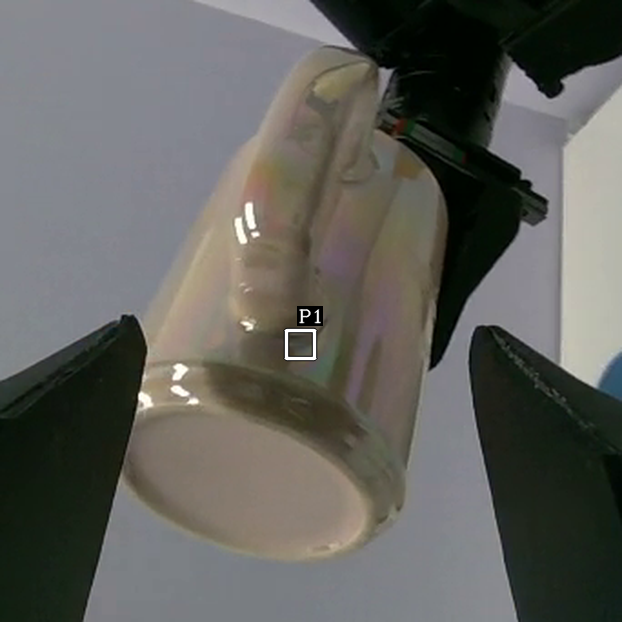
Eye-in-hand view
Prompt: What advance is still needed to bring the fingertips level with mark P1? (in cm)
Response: 0.9

